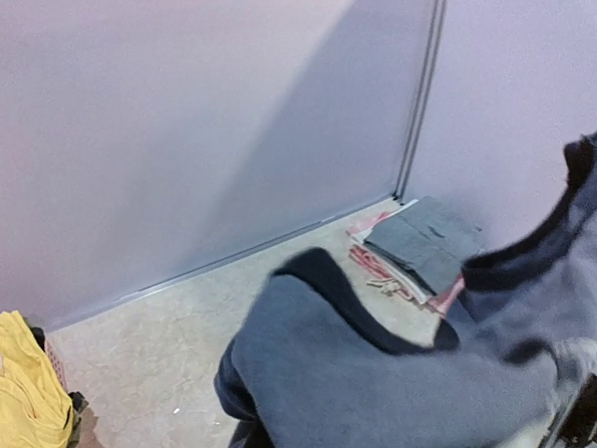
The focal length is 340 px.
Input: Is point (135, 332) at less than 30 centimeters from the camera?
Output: no
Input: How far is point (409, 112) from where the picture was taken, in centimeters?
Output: 86.9
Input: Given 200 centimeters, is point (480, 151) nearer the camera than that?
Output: yes
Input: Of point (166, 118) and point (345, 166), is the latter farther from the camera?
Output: yes
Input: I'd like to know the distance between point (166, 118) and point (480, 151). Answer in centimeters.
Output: 72.5
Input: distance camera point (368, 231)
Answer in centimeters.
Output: 79.5
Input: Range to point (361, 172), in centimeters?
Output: 88.0
